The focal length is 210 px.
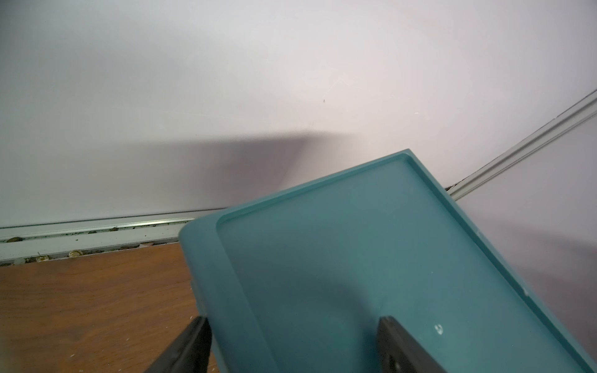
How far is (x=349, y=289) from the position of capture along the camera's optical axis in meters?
0.104

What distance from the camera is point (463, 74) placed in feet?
0.801

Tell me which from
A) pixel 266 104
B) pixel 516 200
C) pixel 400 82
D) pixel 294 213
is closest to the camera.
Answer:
pixel 294 213

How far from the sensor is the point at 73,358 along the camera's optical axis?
21.1 cm

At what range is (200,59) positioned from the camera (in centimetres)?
15.8

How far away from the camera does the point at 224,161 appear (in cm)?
25.0

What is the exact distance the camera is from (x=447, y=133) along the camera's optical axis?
0.339 metres

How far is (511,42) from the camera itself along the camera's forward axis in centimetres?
22.4

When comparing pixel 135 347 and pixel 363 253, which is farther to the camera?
pixel 135 347

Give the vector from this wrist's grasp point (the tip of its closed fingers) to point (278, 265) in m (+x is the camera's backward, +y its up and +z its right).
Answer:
(-0.003, 0.020, -0.010)

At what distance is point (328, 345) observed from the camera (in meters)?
0.088

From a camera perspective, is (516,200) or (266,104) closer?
(266,104)

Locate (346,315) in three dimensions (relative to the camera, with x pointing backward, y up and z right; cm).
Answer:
(-9.6, -5.1, 2.2)

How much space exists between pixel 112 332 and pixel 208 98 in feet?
0.850

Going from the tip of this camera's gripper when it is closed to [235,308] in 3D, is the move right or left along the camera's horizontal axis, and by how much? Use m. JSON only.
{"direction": "left", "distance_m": 0.024}

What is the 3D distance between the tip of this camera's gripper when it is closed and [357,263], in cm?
4.1

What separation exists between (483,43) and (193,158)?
32.7 cm

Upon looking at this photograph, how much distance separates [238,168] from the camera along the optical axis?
26.8cm

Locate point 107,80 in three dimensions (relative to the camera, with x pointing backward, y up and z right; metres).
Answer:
(-0.151, 0.079, -0.138)

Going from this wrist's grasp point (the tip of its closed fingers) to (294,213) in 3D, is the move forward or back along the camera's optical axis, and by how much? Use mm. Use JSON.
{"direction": "forward", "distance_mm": 22}

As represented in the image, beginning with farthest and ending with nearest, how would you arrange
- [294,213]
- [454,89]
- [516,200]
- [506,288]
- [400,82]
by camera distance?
[516,200], [454,89], [400,82], [506,288], [294,213]

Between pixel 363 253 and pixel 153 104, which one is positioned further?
pixel 153 104

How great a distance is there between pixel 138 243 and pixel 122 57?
22.6cm

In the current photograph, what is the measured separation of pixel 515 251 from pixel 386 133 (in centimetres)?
49.3

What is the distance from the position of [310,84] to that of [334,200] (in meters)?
0.124

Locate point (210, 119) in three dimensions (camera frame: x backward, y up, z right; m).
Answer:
(-0.200, 0.070, -0.085)

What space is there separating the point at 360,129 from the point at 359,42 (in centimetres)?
10.7
